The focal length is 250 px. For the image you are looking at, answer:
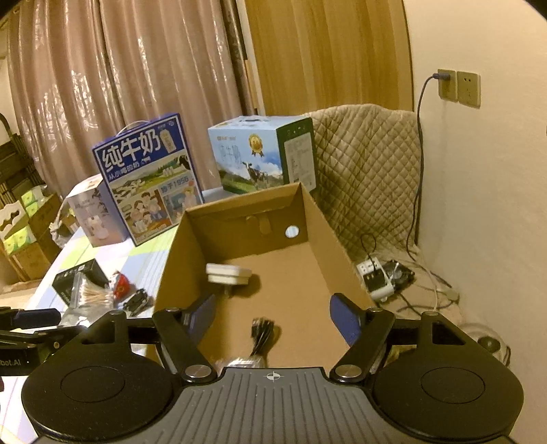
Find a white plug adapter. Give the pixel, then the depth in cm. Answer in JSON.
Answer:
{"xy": [228, 273], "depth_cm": 39.0}

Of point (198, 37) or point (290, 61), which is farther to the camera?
point (198, 37)

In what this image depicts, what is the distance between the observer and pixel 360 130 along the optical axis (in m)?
0.686

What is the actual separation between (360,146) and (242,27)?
41.91 inches

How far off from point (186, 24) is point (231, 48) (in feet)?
1.112

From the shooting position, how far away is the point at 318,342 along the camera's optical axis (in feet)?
1.068

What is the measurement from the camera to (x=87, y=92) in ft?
3.797

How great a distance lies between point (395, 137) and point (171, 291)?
752 mm

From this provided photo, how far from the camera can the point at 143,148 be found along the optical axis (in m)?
0.517

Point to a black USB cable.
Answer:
[262, 333]

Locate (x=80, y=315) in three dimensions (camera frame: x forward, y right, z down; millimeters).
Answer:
(360, -356, 146)

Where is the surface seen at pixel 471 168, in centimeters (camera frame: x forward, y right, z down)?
(51.4, 53.3, -18.2)

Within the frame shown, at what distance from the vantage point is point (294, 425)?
1.62 inches

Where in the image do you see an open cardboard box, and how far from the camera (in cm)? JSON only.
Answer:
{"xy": [314, 212], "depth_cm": 37.8}

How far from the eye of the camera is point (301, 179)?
1.969ft

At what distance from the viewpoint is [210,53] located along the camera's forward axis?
1.181 m

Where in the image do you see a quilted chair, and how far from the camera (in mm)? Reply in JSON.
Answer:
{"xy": [369, 161], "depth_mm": 732}

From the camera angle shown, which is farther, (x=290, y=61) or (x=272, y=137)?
(x=290, y=61)

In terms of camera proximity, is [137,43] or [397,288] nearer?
[397,288]

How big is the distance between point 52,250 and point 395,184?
168.8 centimetres

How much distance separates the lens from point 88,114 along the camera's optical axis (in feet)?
4.100
